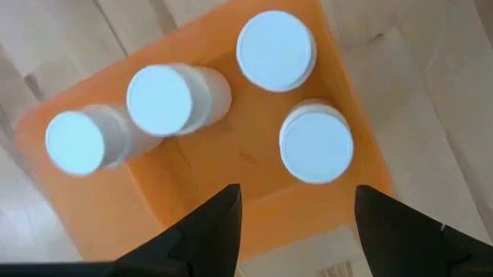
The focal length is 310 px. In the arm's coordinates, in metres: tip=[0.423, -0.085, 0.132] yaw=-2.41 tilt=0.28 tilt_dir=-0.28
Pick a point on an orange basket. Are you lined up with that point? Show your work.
Orange basket: at (278, 207)
Spot straight below the gripper: (306, 171)
Error right in the image ≈ -0.024 m
Error up in the image ≈ -0.043 m
Image right, in the arm's axes = (cos(yaw), sin(yaw)) = (cos(-2.41), sin(-2.41)) = (-0.744, -0.668)
Image up, in the arm's axes = (-sin(yaw), cos(yaw)) = (0.668, -0.744)
Move = error right × image right + error up × image up = -0.024 × (-0.744, -0.668) + (-0.043) × (0.668, -0.744) = (-0.011, 0.048) m
Target = tip + move = (0.423, -0.085) + (-0.011, 0.048) = (0.412, -0.037) m
Length of the move = √((-0.011)² + 0.048²) = 0.049 m
Lined up (within 0.02 m)? 0.049 ≥ 0.02, so no
